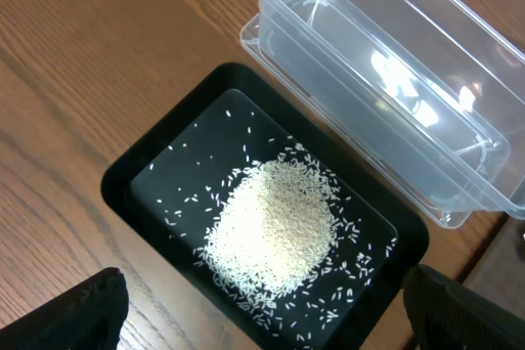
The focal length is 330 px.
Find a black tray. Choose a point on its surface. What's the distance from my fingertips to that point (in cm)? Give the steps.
Where the fingertips would meet: pixel (260, 284), depth ≈ 9.5 cm
Black tray: pixel (191, 167), depth ≈ 34.2 cm
Forward = object depth - fingertip depth = 34.2 - 9.5 = 24.7 cm
Right of the fingertips ≈ -7.3 cm
Down from the fingertips ≈ -3.3 cm
Straight-line distance = √(forward² + right² + down²) = √(24.7² + (-7.3)² + (-3.3)²) = 26.0 cm
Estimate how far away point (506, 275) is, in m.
0.358
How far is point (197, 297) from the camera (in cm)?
31.7
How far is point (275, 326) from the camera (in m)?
0.318
